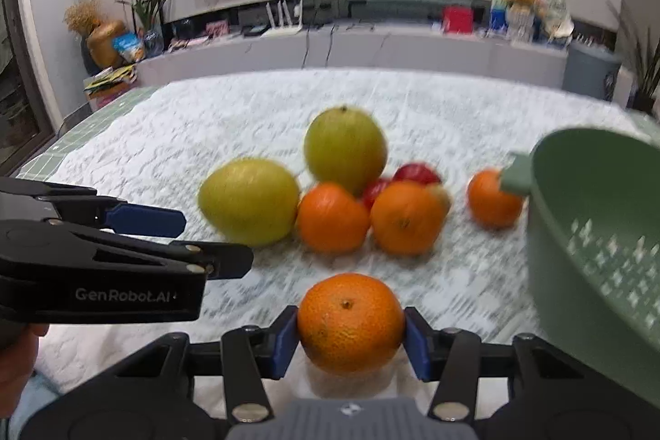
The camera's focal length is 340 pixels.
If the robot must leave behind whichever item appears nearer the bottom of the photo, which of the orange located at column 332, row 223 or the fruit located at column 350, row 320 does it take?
The orange

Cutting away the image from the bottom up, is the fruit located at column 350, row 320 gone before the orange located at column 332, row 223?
Yes

